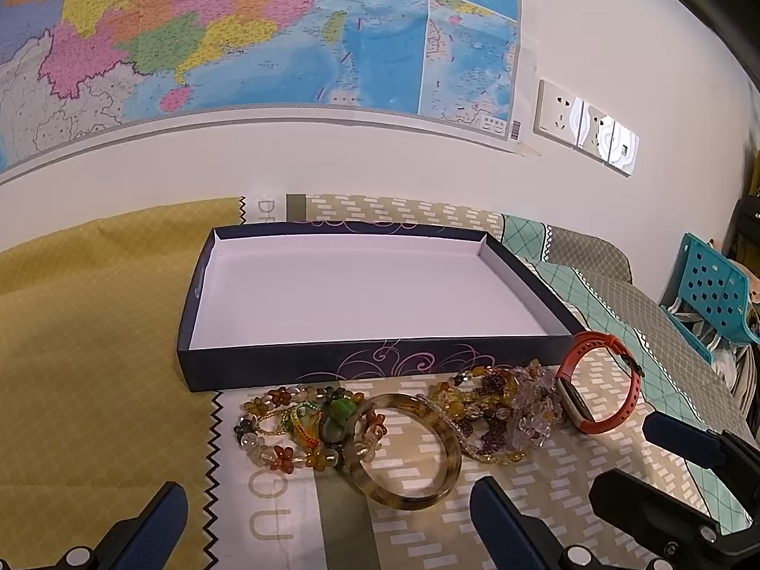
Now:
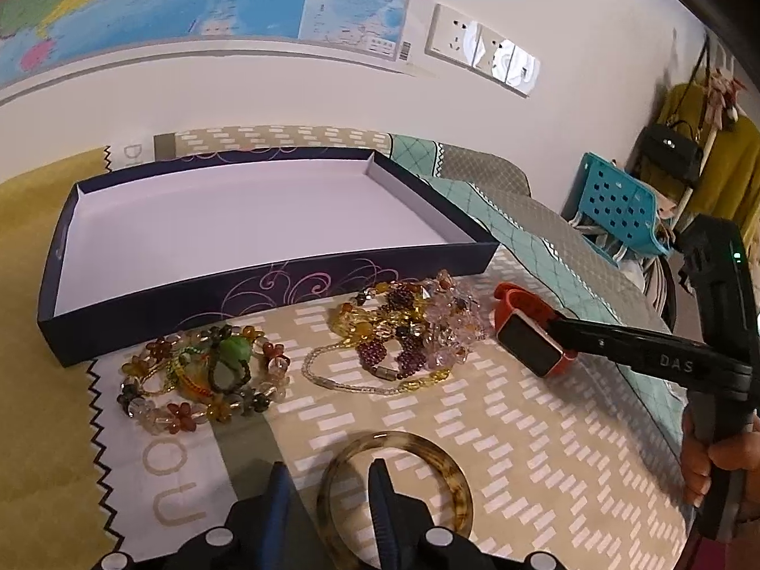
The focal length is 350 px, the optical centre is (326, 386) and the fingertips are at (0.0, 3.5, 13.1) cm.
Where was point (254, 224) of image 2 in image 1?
[373, 297]
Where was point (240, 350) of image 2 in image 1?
[349, 410]
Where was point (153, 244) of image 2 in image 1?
[283, 300]
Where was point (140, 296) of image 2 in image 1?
[268, 348]
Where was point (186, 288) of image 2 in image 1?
[308, 349]
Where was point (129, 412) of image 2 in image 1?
[241, 442]
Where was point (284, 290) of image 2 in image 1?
[393, 364]
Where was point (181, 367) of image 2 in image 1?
[297, 418]
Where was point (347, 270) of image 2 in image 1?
[449, 353]
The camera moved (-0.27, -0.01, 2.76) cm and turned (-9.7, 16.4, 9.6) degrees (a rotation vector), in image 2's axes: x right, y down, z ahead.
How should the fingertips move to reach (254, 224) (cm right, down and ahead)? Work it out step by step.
Same point in image 1: (373, 297)
Lens distortion: too large to triangulate
Depth by eye: about 22.9 cm
Right of the camera: about -5.2 cm
Down from the camera: about -11.6 cm
Offset = (right, down, depth) - fingertips = (-5.2, -11.6, 22.9) - (0.0, 3.5, 13.1) = (-5.2, -15.1, 9.8) cm
Between the fingers? no
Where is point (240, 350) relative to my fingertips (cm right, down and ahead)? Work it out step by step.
Same point in image 1: (349, 410)
Lens distortion: small
Corrected for the turn = (349, 410) rotated by (9.7, -16.4, -9.6) degrees = (246, 355)
Disparity in x = 246 - 240 = 6 px, too small to triangulate
Depth by eye: about 15.1 cm
Right of the camera = (x - centre x) * depth / focal length = (240 - 326) * 15.1 / 350 = -3.7 cm
Down from the camera = (y - centre y) * depth / focal length = (350 - 386) * 15.1 / 350 = -1.6 cm
Offset = (right, down, depth) - fingertips = (-3.7, -1.6, 15.1) - (0.0, 3.5, 13.1) = (-3.7, -5.1, 2.0) cm
Between the fingers? no
